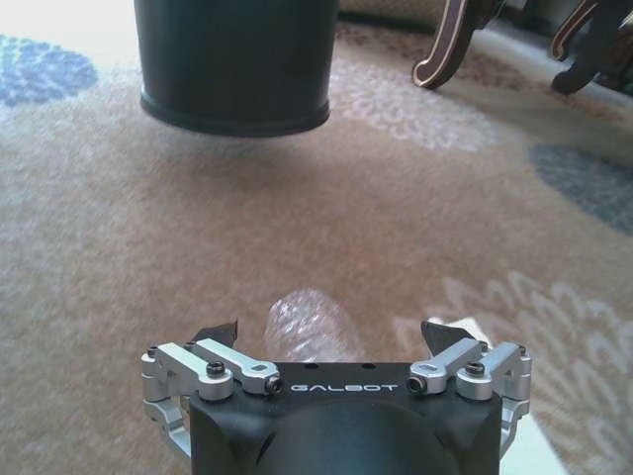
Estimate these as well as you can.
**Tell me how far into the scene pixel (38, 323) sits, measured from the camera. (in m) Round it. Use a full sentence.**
Looking through the camera, pixel (38, 323) is about 0.27 m away.

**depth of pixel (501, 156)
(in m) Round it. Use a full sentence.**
Seen from the camera, pixel (501, 156) lies at a depth of 0.73 m.

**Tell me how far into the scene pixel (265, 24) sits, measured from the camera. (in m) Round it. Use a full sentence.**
The z-distance from the camera to pixel (265, 24) is 0.35 m.

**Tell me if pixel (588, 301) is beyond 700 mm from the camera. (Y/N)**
N.

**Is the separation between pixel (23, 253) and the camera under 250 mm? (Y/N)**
N.

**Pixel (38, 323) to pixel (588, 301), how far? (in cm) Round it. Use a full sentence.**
Going straight from pixel (38, 323) to pixel (588, 301) covers 54 cm.

